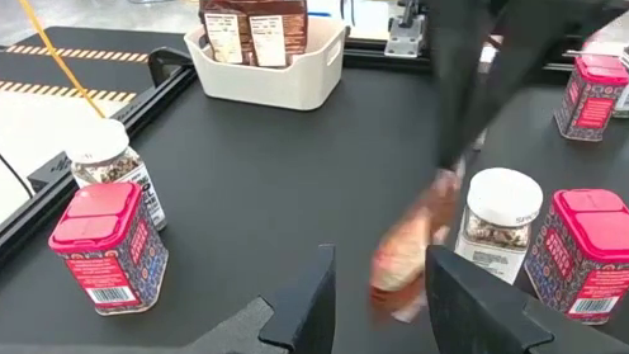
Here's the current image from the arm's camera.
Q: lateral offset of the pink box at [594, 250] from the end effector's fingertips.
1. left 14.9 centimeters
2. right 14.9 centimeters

2

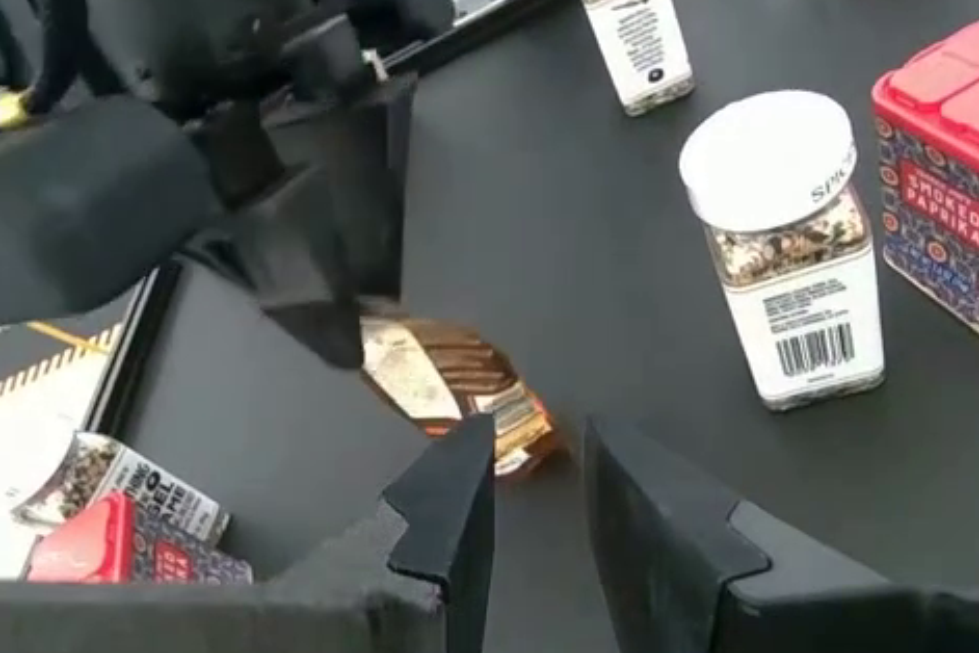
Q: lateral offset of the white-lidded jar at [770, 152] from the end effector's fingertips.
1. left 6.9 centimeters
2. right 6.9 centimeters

2

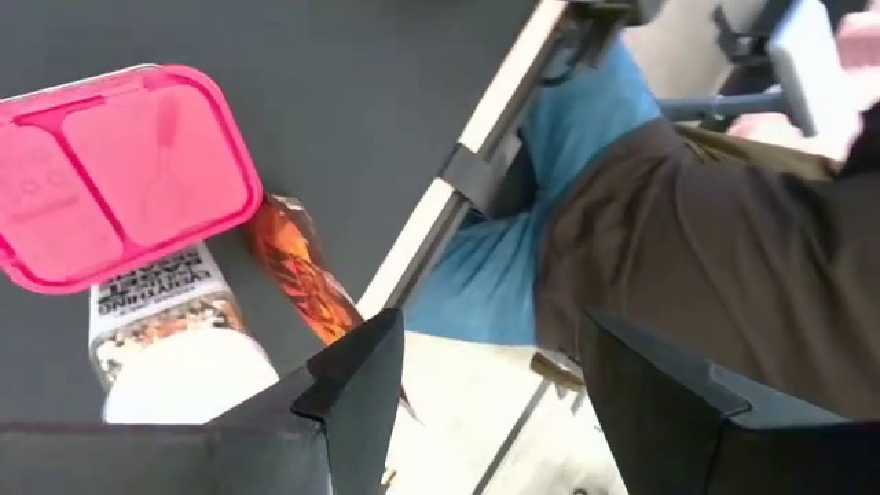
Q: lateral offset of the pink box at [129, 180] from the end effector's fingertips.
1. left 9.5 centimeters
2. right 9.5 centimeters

1

